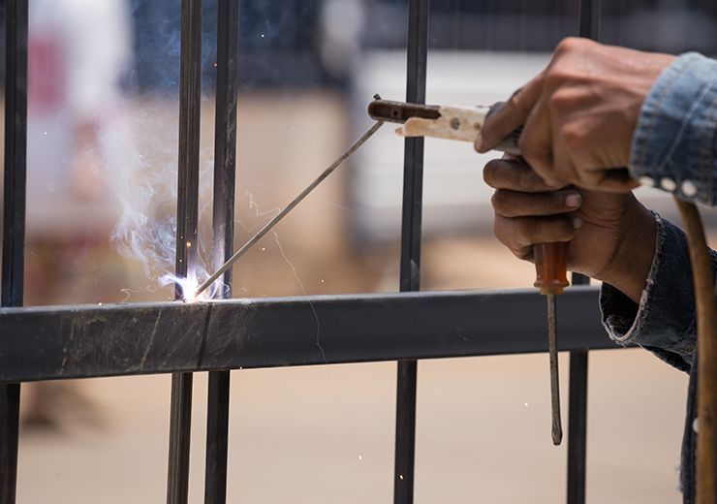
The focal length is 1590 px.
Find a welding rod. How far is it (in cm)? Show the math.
Position in the image: (290, 206)
Edge pixels: (195, 294), (383, 121)
Size in pixels = √((383 − 195)² + (294 − 121)²) = 255 px
Physical size ≈ 14.2 cm
Depth = focal length × physical size / size in pixels = 1590 × 14.2 / 255 = 88.5 cm
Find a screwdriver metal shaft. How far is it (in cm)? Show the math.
Position in the image: (552, 288)
Edge pixels: (550, 243), (556, 445)
Size in pixels = √((556 − 550)² + (445 − 243)²) = 202 px
Physical size ≈ 10.7 cm
Depth = focal length × physical size / size in pixels = 1590 × 10.7 / 202 = 84.2 cm
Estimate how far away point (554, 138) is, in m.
0.739
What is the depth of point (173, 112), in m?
0.934
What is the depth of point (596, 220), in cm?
88.9
